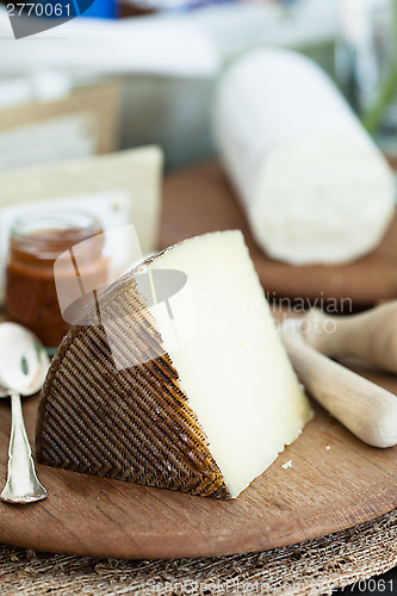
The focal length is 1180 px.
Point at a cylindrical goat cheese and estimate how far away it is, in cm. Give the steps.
Location: (299, 161)
Opposite edges: (244, 56), (352, 259)
Span in the image = √((352 − 244)² + (259 − 56)²) = 230 px
Real span ≈ 15.6 cm
Distance from the camera = focal length × real span ÷ span in the image = 1180 × 15.6 ÷ 230 = 80.0 cm
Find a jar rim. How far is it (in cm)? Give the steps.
Location: (54, 222)
Opposite edges: (11, 225), (98, 221)
Span in the image = √((98 − 11)² + (225 − 221)²) = 87 px
Real span ≈ 5.0 cm
Distance from the camera = focal length × real span ÷ span in the image = 1180 × 5.0 ÷ 87 = 67.8 cm
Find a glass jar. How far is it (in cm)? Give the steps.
Location: (41, 266)
Opposite edges: (28, 328), (73, 212)
Span in the image = √((73 − 28)² + (328 − 212)²) = 124 px
Real span ≈ 6.8 cm
Distance from the camera = focal length × real span ÷ span in the image = 1180 × 6.8 ÷ 124 = 64.7 cm
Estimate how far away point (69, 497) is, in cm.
52.0
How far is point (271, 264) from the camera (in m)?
0.799
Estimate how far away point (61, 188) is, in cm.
72.2
